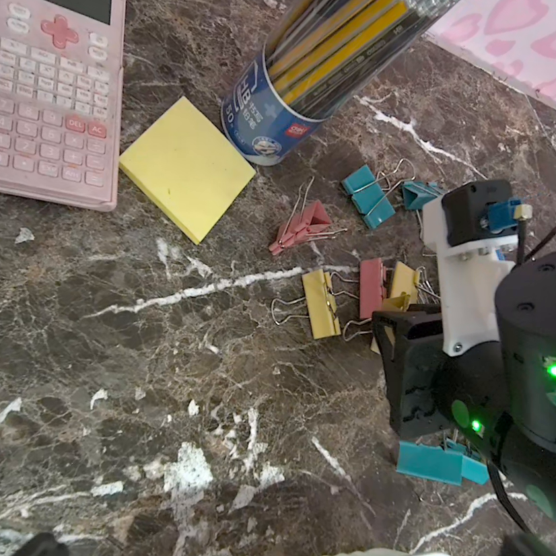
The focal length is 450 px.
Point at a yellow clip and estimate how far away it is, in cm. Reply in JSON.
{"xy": [318, 283], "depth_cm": 36.6}
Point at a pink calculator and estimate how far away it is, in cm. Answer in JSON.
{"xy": [48, 92], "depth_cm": 28.0}
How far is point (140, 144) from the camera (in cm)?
31.5
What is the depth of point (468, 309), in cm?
27.1
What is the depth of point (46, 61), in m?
0.283
